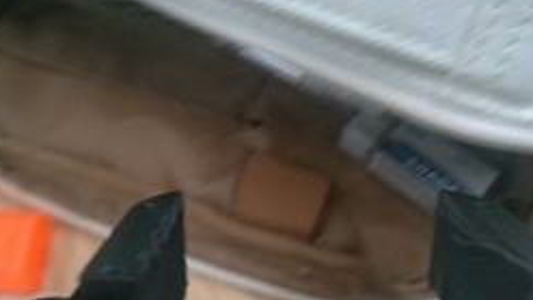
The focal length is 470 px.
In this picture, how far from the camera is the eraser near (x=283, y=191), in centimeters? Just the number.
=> 13.9
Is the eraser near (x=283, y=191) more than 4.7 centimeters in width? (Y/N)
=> N
